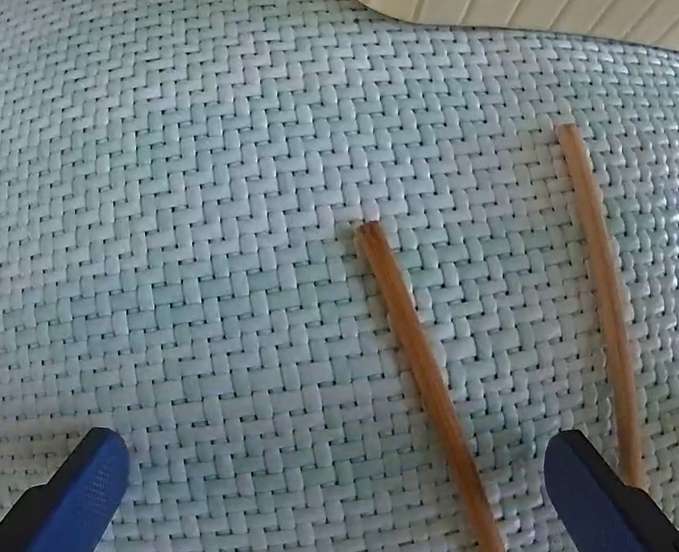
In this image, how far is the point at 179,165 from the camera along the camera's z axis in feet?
0.407

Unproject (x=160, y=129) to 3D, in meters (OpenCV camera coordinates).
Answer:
(-0.049, -0.040, 0.126)

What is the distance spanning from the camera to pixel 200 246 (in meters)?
0.121

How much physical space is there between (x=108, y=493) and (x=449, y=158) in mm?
119

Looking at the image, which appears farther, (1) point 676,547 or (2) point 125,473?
(2) point 125,473

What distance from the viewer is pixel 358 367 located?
0.385 ft

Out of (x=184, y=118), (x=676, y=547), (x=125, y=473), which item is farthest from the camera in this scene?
(x=184, y=118)

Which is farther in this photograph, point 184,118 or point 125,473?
point 184,118

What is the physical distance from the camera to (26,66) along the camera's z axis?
0.128m

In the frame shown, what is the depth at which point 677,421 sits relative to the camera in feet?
0.383

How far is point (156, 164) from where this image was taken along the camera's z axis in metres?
0.124

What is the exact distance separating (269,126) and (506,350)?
0.084 metres

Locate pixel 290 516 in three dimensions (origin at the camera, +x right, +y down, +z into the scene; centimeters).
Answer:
(-1.2, 5.8, 11.0)

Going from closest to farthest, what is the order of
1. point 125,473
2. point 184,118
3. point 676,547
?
point 676,547
point 125,473
point 184,118

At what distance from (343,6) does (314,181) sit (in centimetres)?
6.0

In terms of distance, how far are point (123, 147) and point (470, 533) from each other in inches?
5.40

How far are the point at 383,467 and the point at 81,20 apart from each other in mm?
161

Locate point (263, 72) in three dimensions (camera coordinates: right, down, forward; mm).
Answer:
(-21, -57, 130)

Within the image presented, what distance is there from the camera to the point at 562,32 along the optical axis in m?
0.133

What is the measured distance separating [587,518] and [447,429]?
0.041 m

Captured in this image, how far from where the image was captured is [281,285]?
0.120 meters

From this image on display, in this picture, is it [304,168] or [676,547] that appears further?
[304,168]

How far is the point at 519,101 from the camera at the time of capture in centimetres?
13.3
